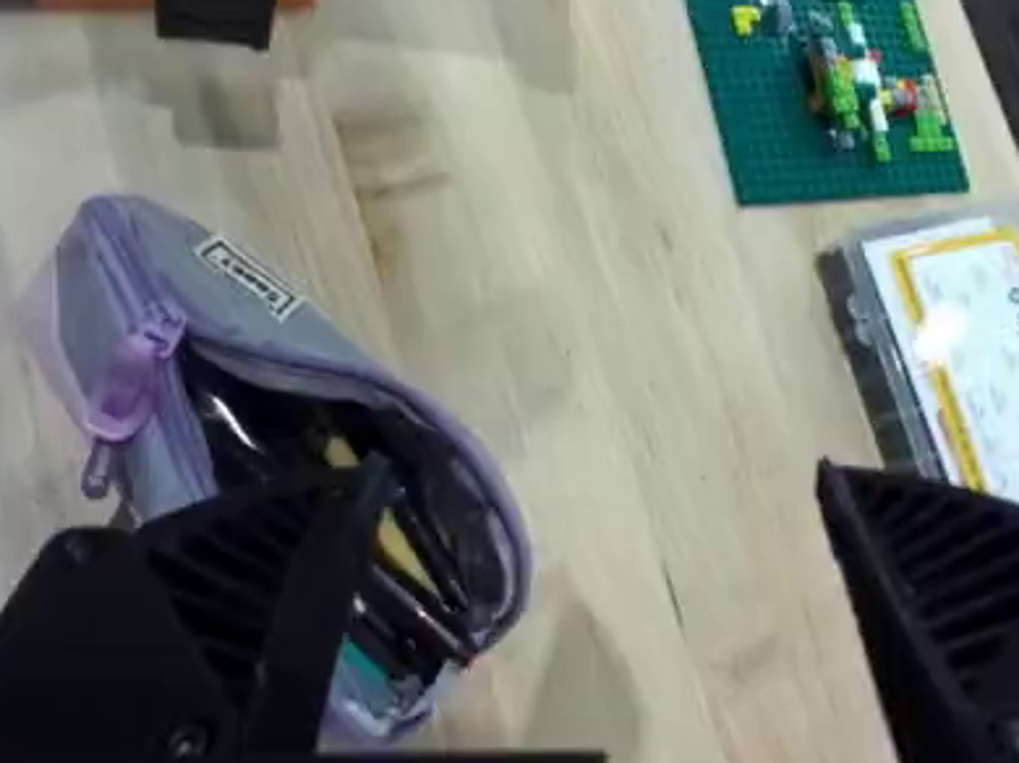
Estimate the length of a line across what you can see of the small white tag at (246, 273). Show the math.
True size ≈ 4.1 cm
Opposite edges: (204, 240), (292, 310)
Apparent size = sqrt((292 - 204)^2 + (310 - 240)^2) = 112 px
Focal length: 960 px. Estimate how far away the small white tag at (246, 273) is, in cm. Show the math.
Distance from the camera = focal length * true size / apparent size = 960 * 4.1 / 112 = 35.1 cm
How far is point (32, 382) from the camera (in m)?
0.362
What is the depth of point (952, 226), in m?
0.505
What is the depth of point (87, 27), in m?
0.401
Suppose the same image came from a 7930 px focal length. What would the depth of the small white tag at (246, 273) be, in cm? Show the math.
Distance from the camera = focal length * true size / apparent size = 7930 * 4.1 / 112 = 290.3 cm
